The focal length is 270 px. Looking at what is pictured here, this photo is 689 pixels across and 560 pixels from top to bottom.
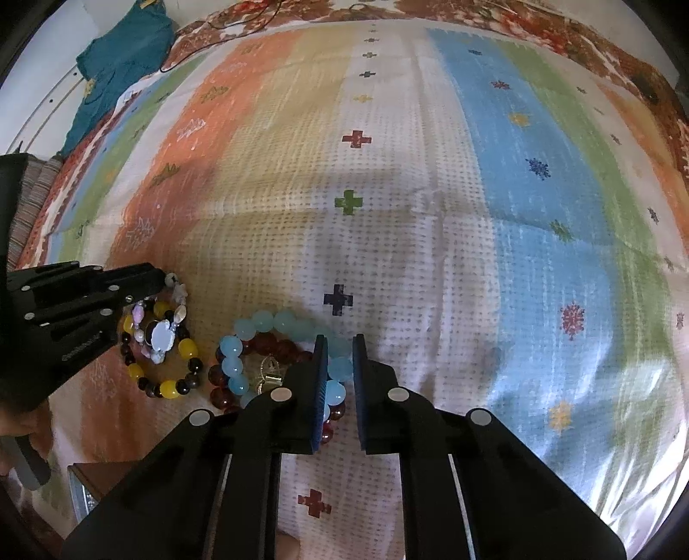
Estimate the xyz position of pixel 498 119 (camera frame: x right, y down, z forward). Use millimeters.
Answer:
(131, -138, 166)

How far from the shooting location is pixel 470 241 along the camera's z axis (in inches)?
5.28

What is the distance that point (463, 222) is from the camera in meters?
0.138

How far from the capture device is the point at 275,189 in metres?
0.165

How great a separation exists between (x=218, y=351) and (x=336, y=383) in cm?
6.8

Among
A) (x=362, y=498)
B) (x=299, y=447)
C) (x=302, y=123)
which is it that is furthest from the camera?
(x=302, y=123)

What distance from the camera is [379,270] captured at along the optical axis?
136 mm

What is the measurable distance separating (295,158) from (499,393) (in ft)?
0.640

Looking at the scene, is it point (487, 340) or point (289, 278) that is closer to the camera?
point (487, 340)

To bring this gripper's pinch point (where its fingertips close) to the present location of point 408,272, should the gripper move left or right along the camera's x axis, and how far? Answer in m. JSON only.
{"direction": "right", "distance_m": 0.032}

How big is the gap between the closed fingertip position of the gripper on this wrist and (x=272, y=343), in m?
0.038

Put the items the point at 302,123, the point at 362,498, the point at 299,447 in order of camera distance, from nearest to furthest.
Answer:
1. the point at 299,447
2. the point at 362,498
3. the point at 302,123

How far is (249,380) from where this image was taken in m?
0.127

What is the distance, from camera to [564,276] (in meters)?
0.121

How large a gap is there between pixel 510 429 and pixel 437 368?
56 millimetres

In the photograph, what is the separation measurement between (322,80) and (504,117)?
178mm

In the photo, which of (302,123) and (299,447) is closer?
(299,447)

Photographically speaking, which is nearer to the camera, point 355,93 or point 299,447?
point 299,447

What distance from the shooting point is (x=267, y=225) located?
15.7cm

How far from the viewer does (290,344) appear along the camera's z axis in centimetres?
13.1

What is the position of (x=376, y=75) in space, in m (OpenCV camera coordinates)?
(0.031, -0.204, 0.203)

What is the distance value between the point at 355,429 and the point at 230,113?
29.4cm

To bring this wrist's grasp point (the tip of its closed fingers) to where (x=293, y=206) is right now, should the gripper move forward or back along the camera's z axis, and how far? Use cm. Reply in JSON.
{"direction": "forward", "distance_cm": 2.9}

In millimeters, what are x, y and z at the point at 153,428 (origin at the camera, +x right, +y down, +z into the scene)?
(-133, 103, 128)

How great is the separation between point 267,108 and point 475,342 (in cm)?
25.7

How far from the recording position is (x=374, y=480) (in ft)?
0.339

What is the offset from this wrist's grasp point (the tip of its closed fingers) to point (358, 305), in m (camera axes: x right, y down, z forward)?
(0.006, -0.025, 0.004)
